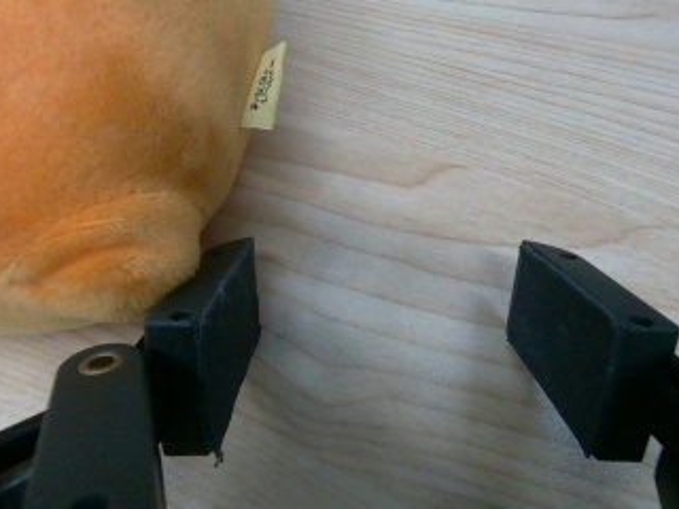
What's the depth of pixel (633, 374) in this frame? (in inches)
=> 2.6 in
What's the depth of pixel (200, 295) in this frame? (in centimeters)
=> 7.0 cm
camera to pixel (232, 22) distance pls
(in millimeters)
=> 86 mm
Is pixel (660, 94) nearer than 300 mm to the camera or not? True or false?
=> true
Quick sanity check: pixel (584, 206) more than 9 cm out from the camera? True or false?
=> true
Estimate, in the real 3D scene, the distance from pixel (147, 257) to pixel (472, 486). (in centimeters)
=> 7.6 cm
